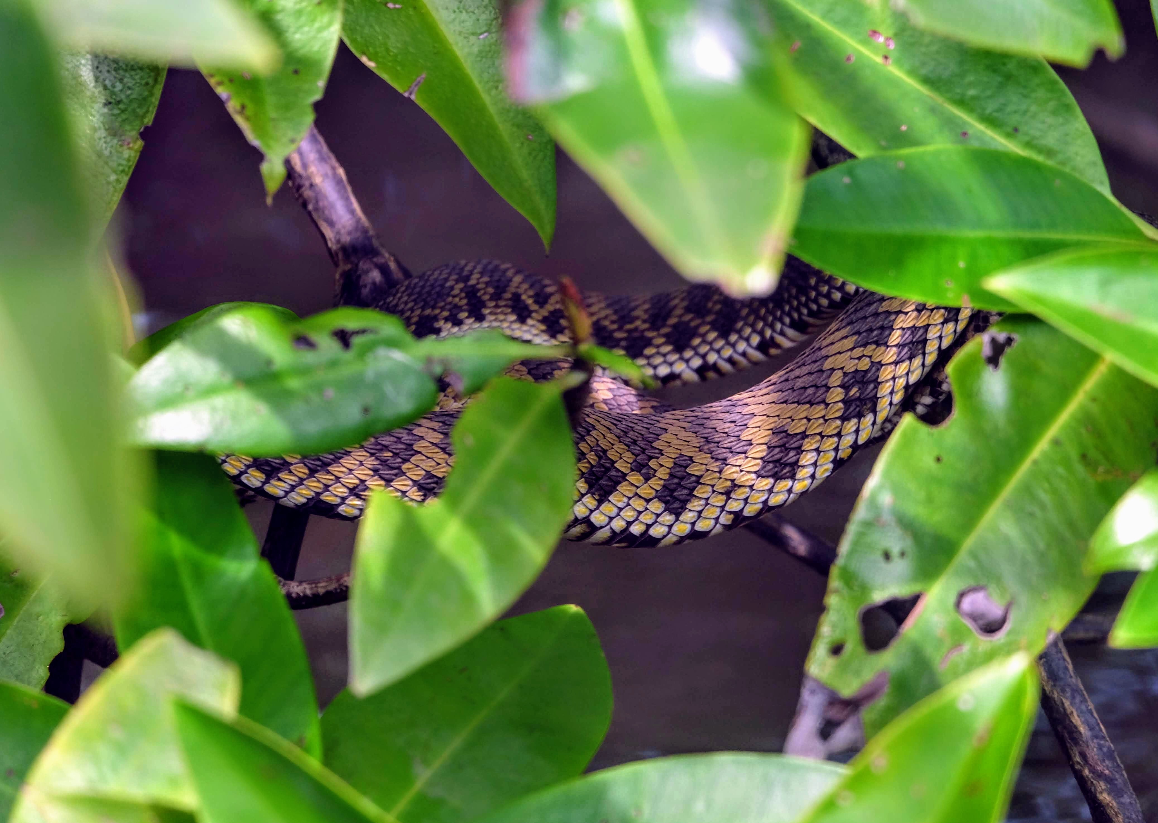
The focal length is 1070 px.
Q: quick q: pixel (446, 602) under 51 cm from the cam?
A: yes
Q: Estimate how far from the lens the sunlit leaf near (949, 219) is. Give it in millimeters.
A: about 290 mm
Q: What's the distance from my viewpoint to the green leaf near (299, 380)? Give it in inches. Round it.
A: about 10 in
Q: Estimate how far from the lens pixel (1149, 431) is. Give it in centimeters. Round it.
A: about 29 cm
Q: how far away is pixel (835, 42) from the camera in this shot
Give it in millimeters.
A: about 310 mm
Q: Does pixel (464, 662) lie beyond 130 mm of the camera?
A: yes
